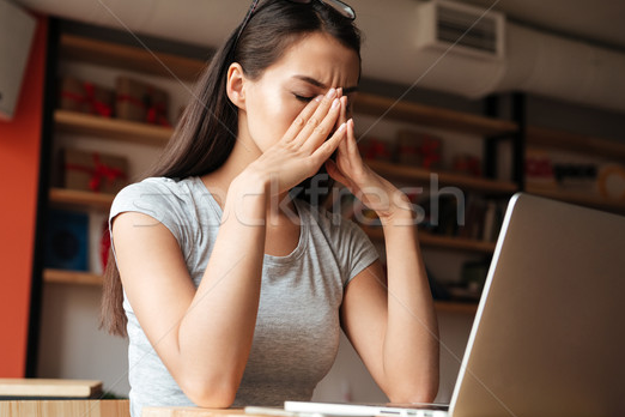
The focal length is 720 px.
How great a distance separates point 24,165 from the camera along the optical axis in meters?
3.22

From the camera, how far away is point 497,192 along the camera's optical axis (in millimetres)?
4531

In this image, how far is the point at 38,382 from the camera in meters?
1.79

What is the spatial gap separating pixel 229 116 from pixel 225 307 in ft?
1.90

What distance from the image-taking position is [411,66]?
12.6ft

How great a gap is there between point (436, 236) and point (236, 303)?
3.36m

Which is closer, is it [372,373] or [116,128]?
[372,373]

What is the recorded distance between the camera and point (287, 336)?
119 centimetres

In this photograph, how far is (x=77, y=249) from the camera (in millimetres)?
3488

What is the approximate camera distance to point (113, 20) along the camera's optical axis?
10.6 feet

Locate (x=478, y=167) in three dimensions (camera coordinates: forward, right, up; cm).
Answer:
(455, 104, 26)

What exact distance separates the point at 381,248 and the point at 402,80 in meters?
1.01

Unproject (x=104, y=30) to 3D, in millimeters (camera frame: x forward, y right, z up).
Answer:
(3615, -1053, 902)

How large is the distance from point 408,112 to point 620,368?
11.2 ft

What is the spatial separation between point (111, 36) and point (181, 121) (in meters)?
2.40

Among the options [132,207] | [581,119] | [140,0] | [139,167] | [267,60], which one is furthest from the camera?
[581,119]

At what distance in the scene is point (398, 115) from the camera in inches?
170

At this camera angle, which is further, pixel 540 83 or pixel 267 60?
pixel 540 83

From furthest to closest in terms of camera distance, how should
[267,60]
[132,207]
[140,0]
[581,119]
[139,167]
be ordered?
[581,119] > [139,167] > [140,0] > [267,60] > [132,207]

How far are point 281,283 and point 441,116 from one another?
3.24 meters

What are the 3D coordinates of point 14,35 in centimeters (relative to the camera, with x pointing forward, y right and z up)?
(305, -127, 74)

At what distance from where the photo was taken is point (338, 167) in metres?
1.29

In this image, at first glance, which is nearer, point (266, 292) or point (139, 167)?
point (266, 292)
